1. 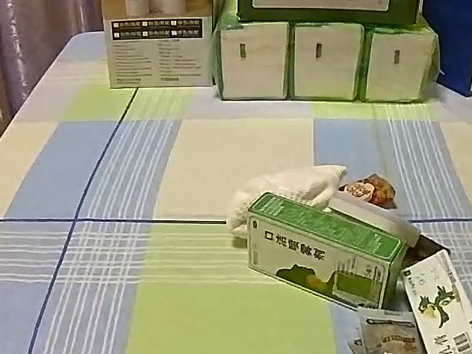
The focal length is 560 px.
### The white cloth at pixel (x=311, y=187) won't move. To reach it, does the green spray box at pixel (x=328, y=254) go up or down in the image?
Up.

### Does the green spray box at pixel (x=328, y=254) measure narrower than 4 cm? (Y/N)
N.

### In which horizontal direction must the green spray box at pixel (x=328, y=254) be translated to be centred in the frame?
Left.

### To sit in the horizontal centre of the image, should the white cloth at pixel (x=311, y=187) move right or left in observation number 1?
Left.

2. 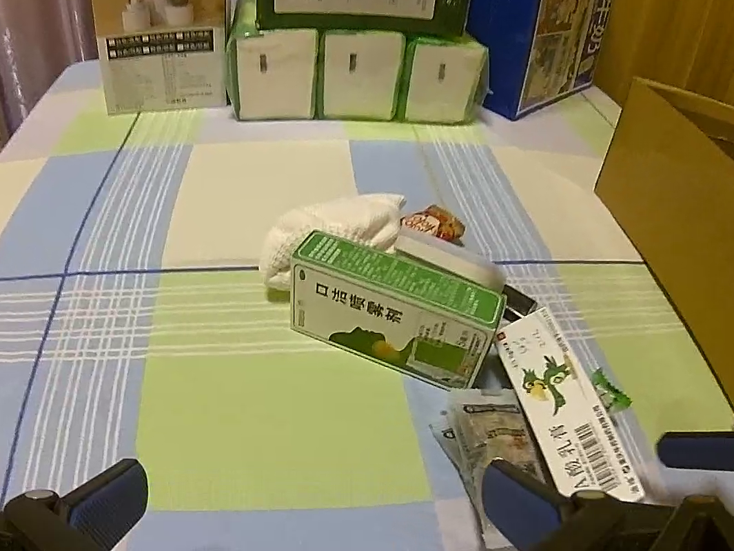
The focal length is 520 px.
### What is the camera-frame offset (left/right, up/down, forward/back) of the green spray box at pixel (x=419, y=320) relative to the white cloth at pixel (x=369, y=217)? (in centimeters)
2.0 cm to the right, 6.5 cm down, 5.0 cm back.

